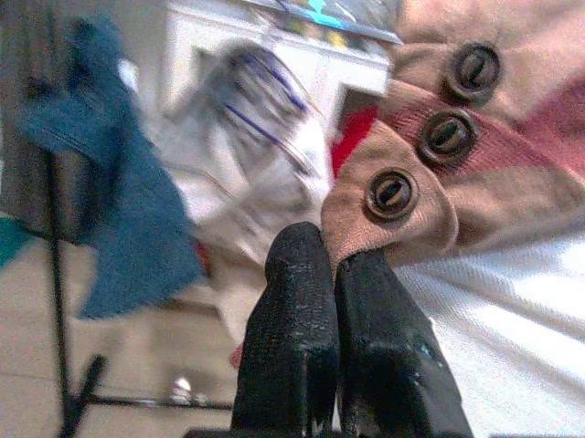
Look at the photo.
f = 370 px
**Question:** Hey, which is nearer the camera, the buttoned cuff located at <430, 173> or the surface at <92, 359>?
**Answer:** the buttoned cuff located at <430, 173>

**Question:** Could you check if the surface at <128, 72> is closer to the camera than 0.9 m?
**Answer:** yes

